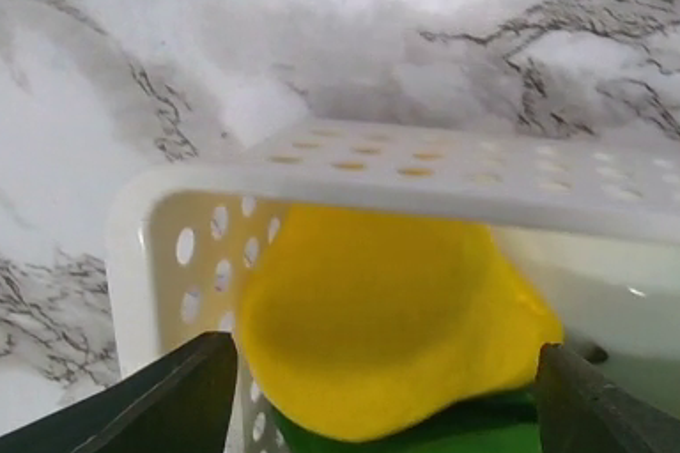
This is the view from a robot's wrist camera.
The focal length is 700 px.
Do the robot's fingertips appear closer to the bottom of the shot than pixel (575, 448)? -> No.
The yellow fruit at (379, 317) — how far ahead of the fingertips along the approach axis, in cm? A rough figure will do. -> I'd say 2 centimetres.
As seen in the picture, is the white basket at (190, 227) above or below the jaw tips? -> The white basket at (190, 227) appears above the jaw tips in the picture.
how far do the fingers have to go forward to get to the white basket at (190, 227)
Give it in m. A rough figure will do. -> The white basket at (190, 227) is 0.02 metres ahead.
